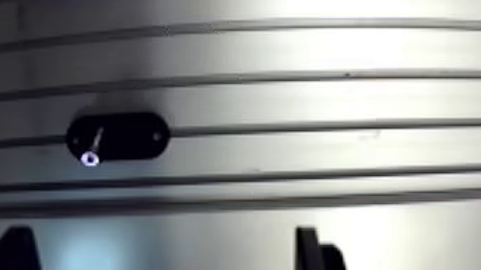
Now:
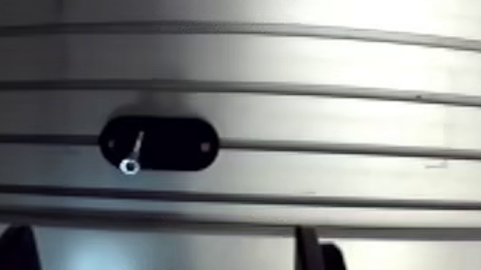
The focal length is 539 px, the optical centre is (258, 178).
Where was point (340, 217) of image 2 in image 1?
[285, 190]
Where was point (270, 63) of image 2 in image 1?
[208, 57]
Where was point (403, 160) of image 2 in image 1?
[338, 133]
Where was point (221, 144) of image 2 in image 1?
[171, 133]
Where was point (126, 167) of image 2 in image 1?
[87, 160]
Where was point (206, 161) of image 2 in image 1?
[158, 149]
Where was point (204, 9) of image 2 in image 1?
[147, 15]
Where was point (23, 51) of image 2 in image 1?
out of view
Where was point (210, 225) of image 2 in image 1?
[171, 206]
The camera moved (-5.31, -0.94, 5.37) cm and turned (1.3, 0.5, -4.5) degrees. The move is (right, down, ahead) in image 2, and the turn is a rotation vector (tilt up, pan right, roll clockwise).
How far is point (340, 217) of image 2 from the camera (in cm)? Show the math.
In image 1: (285, 190)
Lens distortion: small
Without the rotation = (285, 190) rotated by (-1.3, -0.5, 4.5) degrees = (279, 204)
Parallax in x = 279 - 340 = -61 px
Pixels from centre = 279 - 258 = 21 px
Depth = (focal length * move right - pixels from centre * move ahead) / parallax = (539 * (-5.31) - 21 * 5.37) / (-61) = (-2862.09 - 112.77) / (-61) = -2974.86 / (-61) = 48.8 cm
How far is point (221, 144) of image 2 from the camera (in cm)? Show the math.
In image 1: (171, 133)
Lens distortion: small
Without the rotation = (171, 133) rotated by (-1.3, -0.5, 4.5) degrees = (170, 138)
Parallax in x = 170 - 221 = -51 px
Pixels from centre = 170 - 258 = -88 px
Depth = (focal length * move right - pixels from centre * move ahead) / parallax = (539 * (-5.31) - (-88) * 5.37) / (-51) = (-2862.09 - (-472.56)) / (-51) = -2389.53 / (-51) = 46.9 cm
